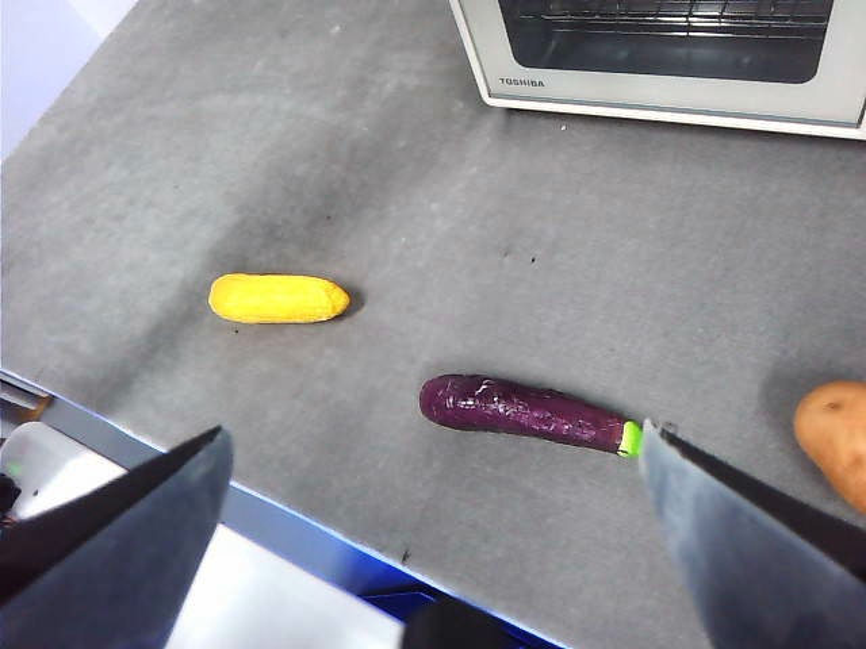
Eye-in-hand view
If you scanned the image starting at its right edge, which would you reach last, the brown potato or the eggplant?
The eggplant.
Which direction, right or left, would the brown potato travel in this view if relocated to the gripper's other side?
Left.
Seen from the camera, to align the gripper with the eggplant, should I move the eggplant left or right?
Left.
